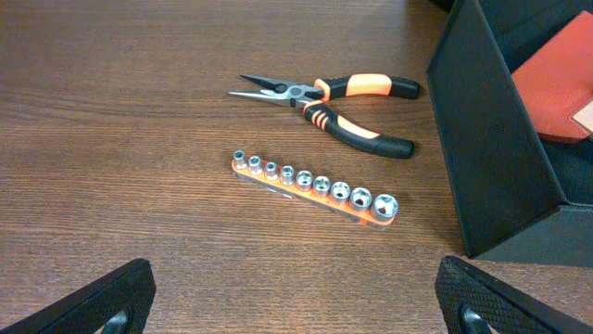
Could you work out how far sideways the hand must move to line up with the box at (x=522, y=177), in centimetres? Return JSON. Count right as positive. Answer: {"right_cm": 11}
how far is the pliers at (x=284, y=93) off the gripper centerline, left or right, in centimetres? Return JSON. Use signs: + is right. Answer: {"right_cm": -1}
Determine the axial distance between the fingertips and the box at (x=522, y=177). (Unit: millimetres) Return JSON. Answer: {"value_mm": 55}
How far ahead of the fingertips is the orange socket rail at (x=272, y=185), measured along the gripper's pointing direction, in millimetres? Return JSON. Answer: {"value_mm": 119}
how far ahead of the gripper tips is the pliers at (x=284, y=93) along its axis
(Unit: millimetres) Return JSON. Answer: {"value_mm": 194}
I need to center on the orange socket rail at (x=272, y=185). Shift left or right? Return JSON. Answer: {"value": "left"}
